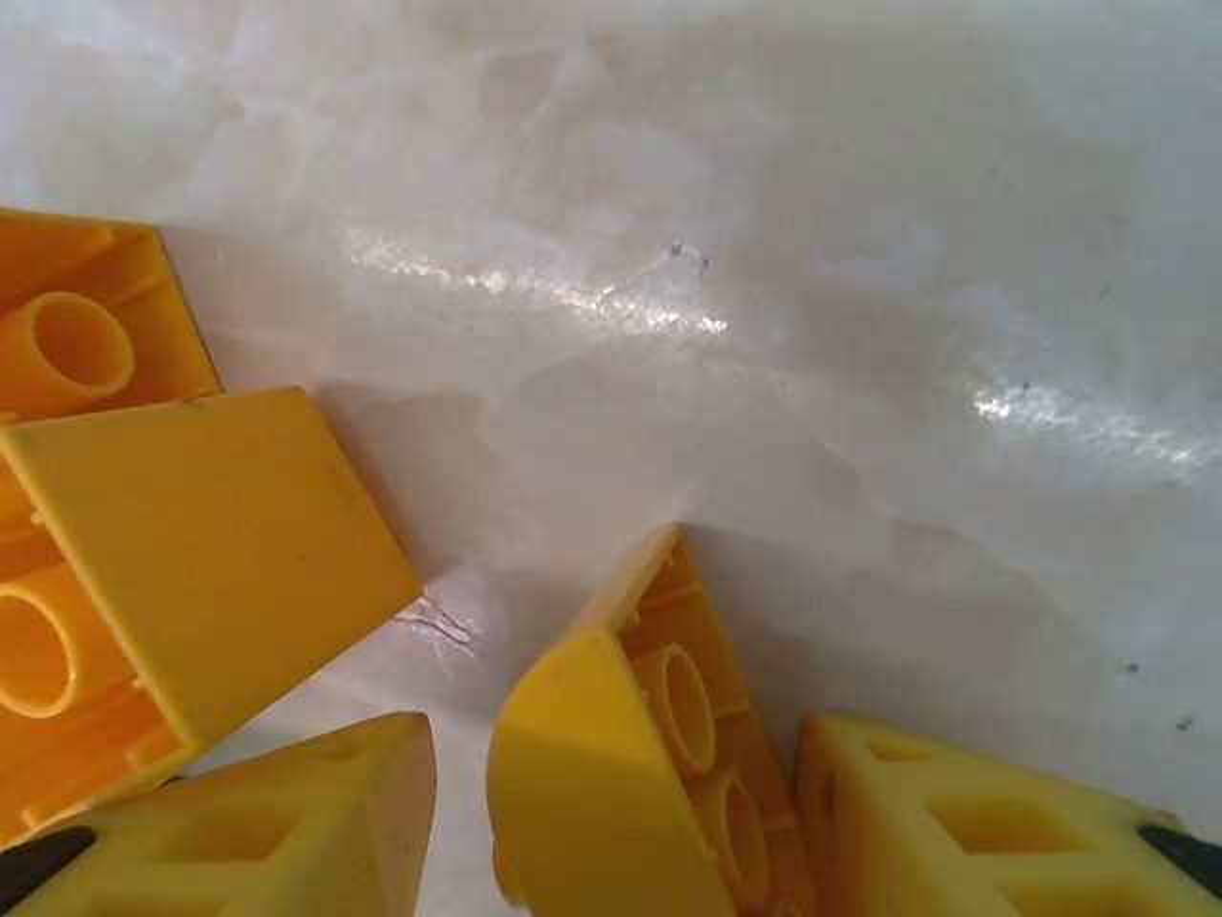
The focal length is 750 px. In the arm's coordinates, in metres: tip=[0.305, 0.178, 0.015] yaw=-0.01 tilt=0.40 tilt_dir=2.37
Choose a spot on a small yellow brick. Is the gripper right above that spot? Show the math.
Small yellow brick: at (611, 805)
Spot straight below the gripper: (616, 750)
Error right in the picture ~ 0.007 m
Error up in the picture ~ 0.011 m (measured parallel to the ground, though from here the point appears below the landing spot)
Picture right, in the arm's axes = (cos(yaw), sin(yaw)) = (cos(-0.01), sin(-0.01)) = (1.000, -0.010)
Picture up, in the arm's axes = (-sin(yaw), cos(yaw)) = (0.010, 1.000)
Move = error right * picture right + error up * picture up = 0.007 * (1.000, -0.010) + 0.011 * (0.010, 1.000) = (0.007, 0.011) m
Target = tip + move = (0.305, 0.178) + (0.007, 0.011) = (0.312, 0.189) m
Length of the move = sqrt(0.007**2 + 0.011**2) = 0.013 m
Lined up (within 0.02 m)? 0.013 < 0.02, so yes
